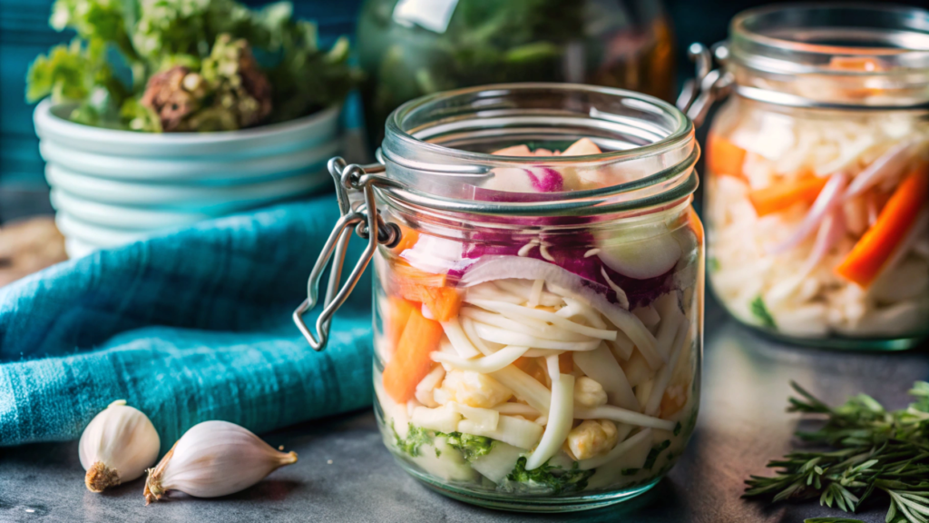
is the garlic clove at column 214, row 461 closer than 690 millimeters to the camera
yes
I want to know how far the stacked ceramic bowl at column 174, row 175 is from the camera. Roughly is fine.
494 millimeters
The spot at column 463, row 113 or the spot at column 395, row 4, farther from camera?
the spot at column 395, row 4
